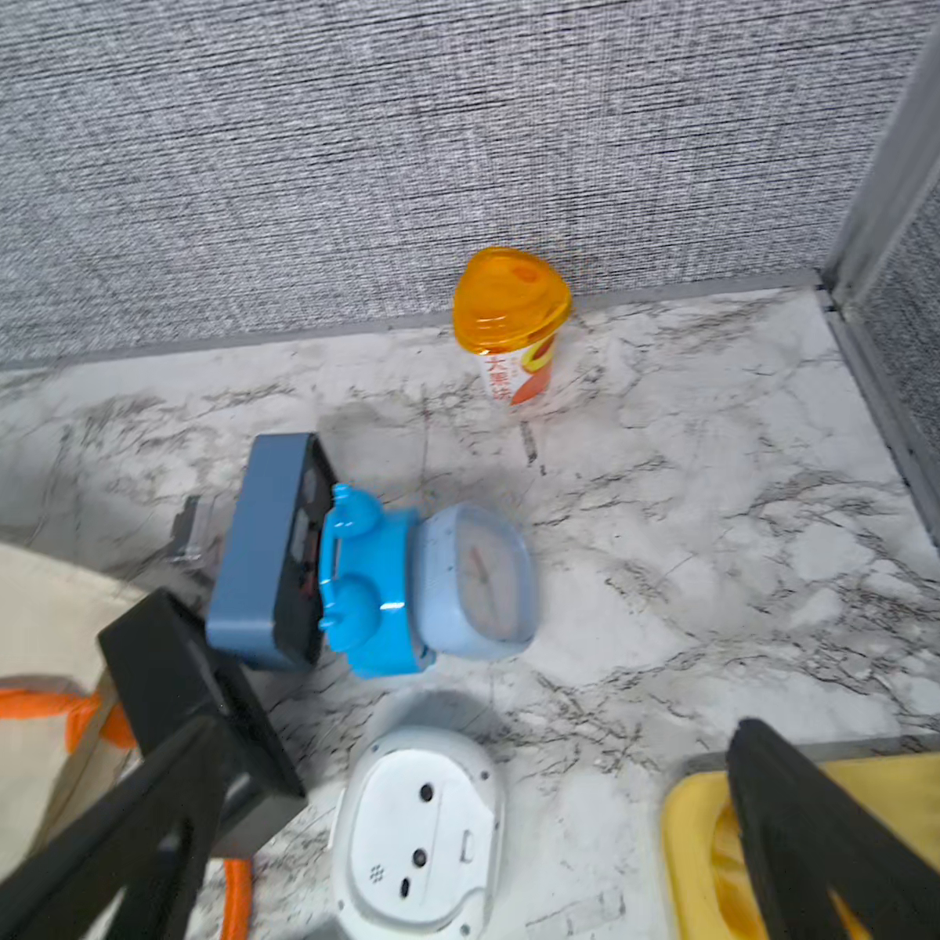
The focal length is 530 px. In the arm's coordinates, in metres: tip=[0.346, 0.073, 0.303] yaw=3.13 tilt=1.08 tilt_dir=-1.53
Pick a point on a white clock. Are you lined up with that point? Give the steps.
White clock: at (417, 830)
Spot straight below the gripper: (535, 828)
Gap right in the image: about -0.068 m
Gap up in the image: about -0.002 m
Image right, in the arm's axes = (cos(yaw), sin(yaw)) = (cos(3.13), sin(3.13)) = (-1.000, 0.012)
Image up, in the arm's axes = (-sin(yaw), cos(yaw)) = (-0.012, -1.000)
Move = gap right * image right + gap up * image up = -0.068 * (-1.000, 0.012) + (-0.002) * (-0.012, -1.000) = (0.068, 0.001) m
Goal = tip + move = (0.346, 0.073) + (0.068, 0.001) = (0.414, 0.074) m
Length of the move = sqrt(0.068^2 + 0.001^2) = 0.068 m
Lined up (within 0.02 m)? 0.068 >= 0.02, so no
